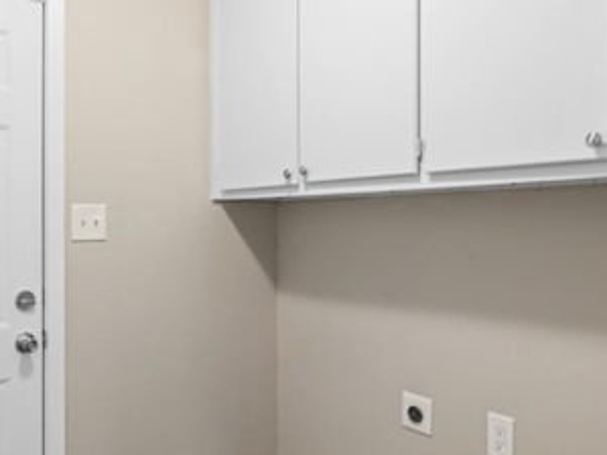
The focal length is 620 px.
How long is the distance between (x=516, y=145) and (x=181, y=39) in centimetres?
128

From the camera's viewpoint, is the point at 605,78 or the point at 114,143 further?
the point at 114,143

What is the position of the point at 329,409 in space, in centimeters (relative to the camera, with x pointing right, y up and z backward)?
(9, -66, -226)

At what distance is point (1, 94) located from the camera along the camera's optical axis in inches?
68.8

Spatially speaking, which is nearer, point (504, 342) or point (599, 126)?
point (599, 126)

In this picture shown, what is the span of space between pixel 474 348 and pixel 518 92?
77 centimetres

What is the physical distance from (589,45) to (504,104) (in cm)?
19

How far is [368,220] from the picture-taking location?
7.04 feet

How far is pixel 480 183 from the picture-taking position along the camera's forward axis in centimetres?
151

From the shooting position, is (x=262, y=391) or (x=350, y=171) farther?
(x=262, y=391)

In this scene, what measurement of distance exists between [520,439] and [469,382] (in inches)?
7.7

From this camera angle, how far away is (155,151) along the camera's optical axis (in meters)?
2.12

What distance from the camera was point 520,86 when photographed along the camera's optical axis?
1420 millimetres

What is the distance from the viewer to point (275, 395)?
97.8 inches

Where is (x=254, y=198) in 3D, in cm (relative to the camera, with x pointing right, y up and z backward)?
(-18, 10, -213)

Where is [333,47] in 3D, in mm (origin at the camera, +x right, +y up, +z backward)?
(75, 511, -1819)

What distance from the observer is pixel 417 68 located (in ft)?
5.28

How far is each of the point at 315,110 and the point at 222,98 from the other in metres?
0.50

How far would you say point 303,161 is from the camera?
1.91 m

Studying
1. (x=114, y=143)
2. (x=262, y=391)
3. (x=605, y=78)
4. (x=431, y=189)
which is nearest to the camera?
(x=605, y=78)

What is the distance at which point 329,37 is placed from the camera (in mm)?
1831

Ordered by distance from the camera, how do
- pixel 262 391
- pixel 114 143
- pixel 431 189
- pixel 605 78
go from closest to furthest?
1. pixel 605 78
2. pixel 431 189
3. pixel 114 143
4. pixel 262 391

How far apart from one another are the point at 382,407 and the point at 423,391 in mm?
181
